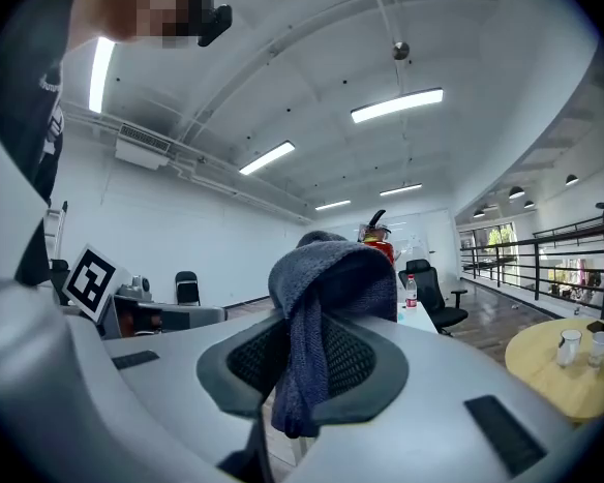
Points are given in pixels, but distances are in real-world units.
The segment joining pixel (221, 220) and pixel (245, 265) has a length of 4.4 feet.
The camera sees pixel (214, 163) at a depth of 9.8 feet.
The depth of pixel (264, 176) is 14.5 feet.
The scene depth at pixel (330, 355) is 0.3 feet.
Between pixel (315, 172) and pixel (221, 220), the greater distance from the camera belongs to pixel (315, 172).
